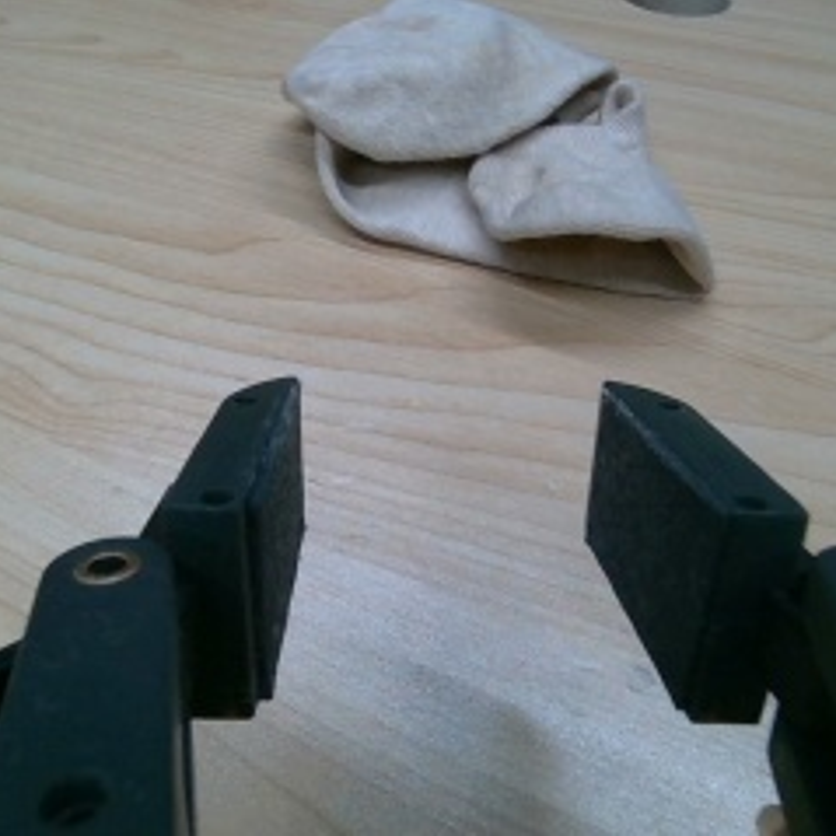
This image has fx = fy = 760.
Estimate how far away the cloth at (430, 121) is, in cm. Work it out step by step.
Actual size: about 10.7 cm
Edge pixels: (285, 85), (665, 180)
Apparent size = sqrt((665 - 285)^2 + (180 - 85)^2) = 392 px
Depth = focal length * actual size / apparent size = 760 * 10.7 / 392 = 20.7 cm
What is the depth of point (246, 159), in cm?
24.3
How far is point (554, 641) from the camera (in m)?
0.133
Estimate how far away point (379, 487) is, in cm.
15.5
